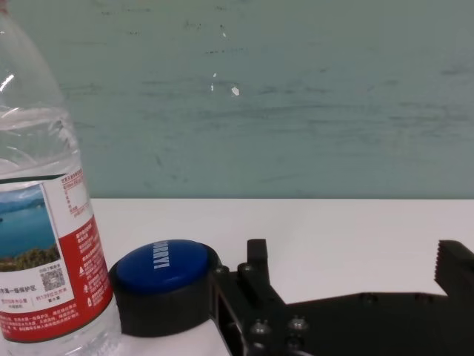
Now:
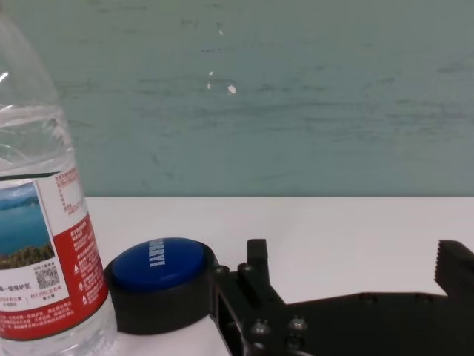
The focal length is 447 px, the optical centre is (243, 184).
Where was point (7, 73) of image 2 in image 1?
[12, 75]
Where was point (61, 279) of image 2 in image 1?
[66, 281]
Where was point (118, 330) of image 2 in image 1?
[123, 332]
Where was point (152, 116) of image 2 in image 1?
[156, 117]
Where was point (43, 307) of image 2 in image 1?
[48, 309]
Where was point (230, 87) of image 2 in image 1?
[234, 89]
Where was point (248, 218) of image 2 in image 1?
[251, 220]
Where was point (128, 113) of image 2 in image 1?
[131, 115]
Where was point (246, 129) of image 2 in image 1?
[249, 131]
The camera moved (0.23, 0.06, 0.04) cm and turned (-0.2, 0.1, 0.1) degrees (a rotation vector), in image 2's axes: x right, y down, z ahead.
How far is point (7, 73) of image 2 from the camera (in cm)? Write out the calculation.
Match in image 1: (12, 75)
Lens distortion: small
With the camera's turn undone = (12, 75) rotated by (0.2, -0.1, -0.1) degrees = (11, 74)
Parallax in x = 11 - 7 = 4 px, too small to triangulate
Depth ≈ 21.8 cm
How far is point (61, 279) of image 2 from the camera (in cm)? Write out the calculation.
Match in image 1: (66, 281)
Lens distortion: small
With the camera's turn undone = (66, 281) rotated by (0.2, -0.1, -0.1) degrees = (65, 280)
Parallax in x = 65 - 61 = 4 px, too small to triangulate
Depth ≈ 23.6 cm
